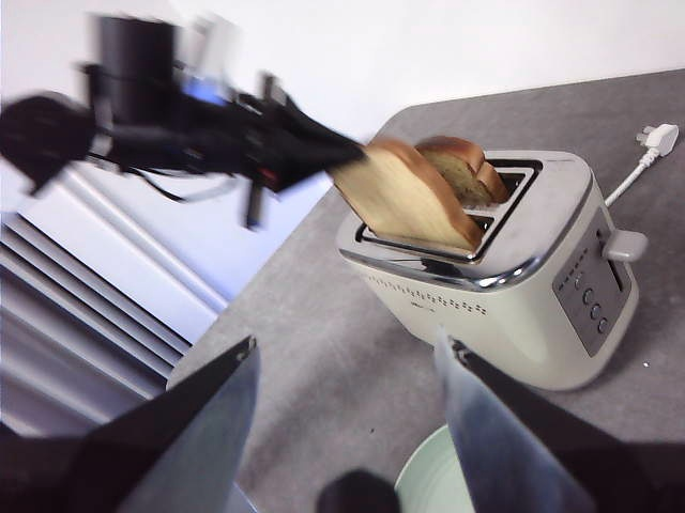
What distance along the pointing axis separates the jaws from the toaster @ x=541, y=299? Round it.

22 centimetres

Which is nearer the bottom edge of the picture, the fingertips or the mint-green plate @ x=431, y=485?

the mint-green plate @ x=431, y=485

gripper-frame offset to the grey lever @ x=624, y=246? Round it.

right by 22 centimetres, down by 6 centimetres, forward by 24 centimetres

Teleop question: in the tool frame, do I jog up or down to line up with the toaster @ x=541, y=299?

down

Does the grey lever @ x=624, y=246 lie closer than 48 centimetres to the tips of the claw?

yes

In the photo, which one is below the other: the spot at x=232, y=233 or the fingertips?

the fingertips

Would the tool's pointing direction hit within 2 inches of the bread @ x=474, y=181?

no

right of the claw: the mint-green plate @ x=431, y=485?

yes

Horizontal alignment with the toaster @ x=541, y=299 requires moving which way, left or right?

right

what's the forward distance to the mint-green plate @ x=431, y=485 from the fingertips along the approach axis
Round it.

25 centimetres

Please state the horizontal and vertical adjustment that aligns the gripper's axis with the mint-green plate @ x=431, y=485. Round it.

right by 8 centimetres, down by 31 centimetres

